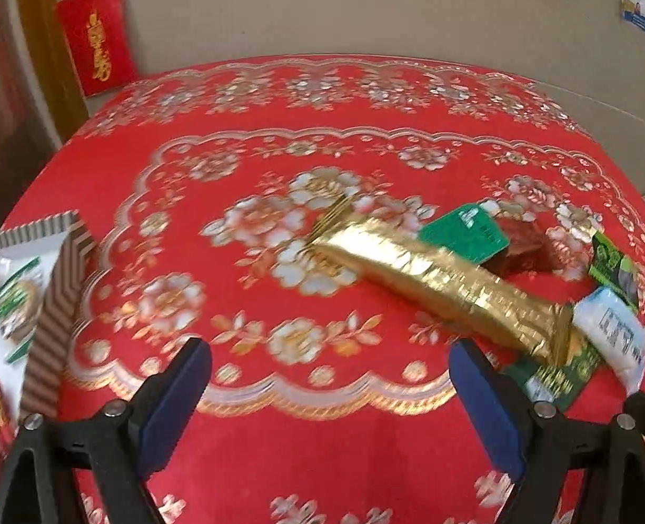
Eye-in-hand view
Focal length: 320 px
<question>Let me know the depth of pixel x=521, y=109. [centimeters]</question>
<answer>It's roughly 38.0 cm from the lens.</answer>
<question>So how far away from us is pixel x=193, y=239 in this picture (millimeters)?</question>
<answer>221 mm.</answer>
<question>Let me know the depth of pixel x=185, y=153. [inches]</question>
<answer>About 11.6 in.</answer>
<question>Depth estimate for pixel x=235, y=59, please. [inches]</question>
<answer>Roughly 19.5 in.</answer>
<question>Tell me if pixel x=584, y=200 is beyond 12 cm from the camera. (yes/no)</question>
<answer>Yes.</answer>
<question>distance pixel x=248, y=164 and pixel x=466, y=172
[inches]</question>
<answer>I'd say 7.9 in.</answer>
